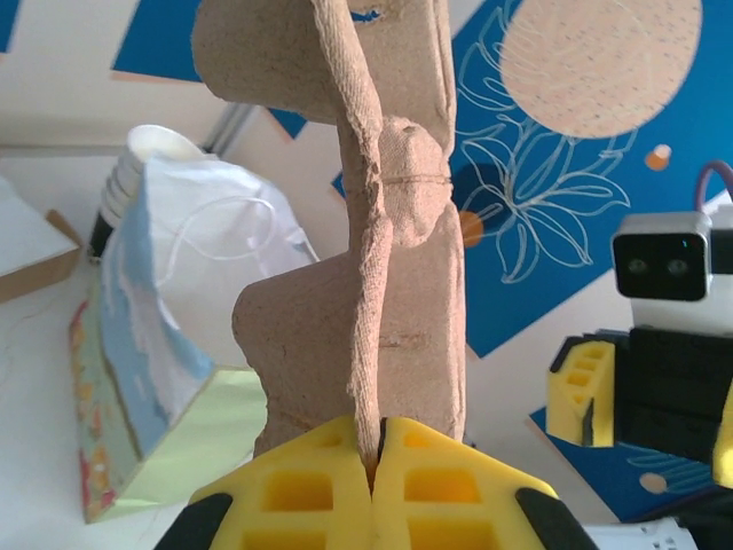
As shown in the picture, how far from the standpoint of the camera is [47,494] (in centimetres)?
39.1

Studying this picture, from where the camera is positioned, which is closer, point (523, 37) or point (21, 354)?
point (21, 354)

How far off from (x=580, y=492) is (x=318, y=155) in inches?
29.63

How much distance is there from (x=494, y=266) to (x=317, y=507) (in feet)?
2.321

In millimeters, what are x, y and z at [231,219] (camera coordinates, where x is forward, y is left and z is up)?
(414, 124, 50)

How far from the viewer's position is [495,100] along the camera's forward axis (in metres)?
0.676

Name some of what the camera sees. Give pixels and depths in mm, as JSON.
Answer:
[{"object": "pulp cup carrier", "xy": [378, 288], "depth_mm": 81}]

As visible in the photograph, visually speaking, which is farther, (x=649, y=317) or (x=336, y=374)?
(x=649, y=317)

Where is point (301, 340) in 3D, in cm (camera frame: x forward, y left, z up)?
(10.2, 1.5, -1.5)

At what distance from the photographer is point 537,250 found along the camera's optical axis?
27.58 inches

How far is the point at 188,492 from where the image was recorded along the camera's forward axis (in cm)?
42.3

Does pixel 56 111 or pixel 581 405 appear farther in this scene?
pixel 56 111

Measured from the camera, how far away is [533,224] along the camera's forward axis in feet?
2.279

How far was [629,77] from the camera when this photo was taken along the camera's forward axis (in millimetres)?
593

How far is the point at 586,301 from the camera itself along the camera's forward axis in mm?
686

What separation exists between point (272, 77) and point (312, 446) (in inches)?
2.96

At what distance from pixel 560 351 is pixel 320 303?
0.648 feet

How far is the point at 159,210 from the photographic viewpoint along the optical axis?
32.6 centimetres
